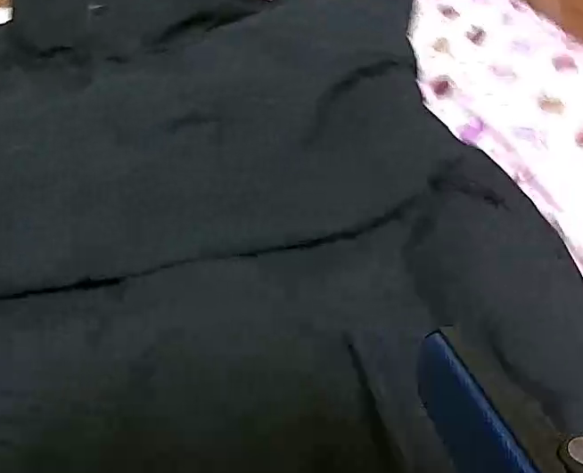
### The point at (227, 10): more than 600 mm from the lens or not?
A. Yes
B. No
B

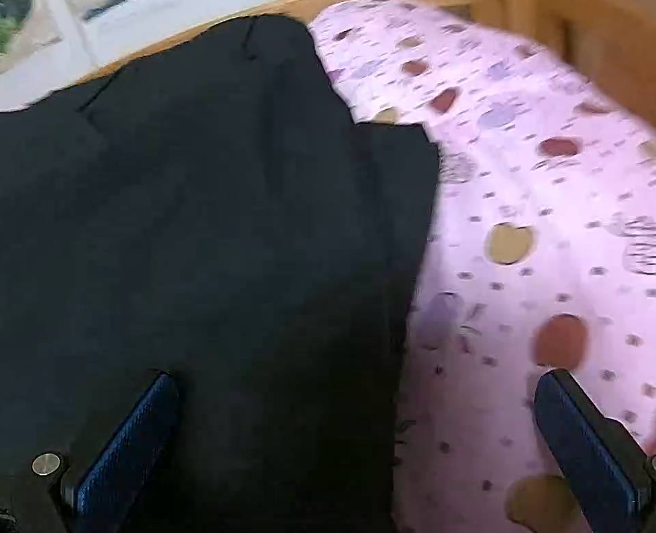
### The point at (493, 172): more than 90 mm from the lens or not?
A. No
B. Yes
B

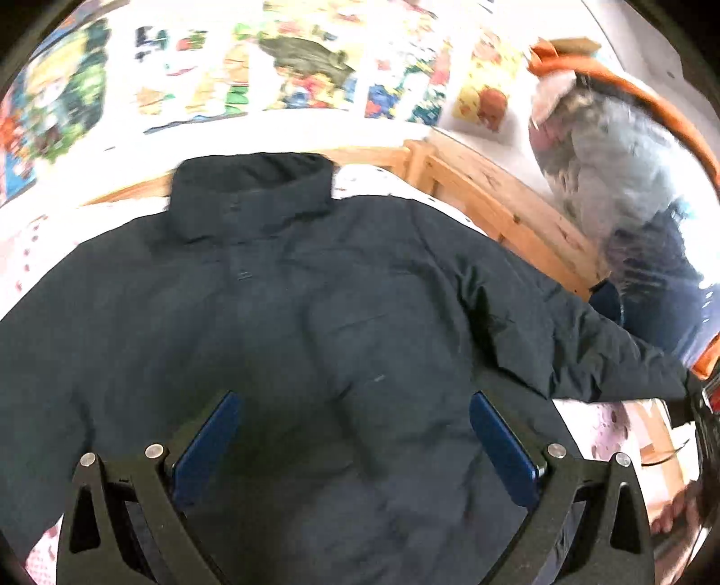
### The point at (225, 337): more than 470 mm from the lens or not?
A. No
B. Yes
A

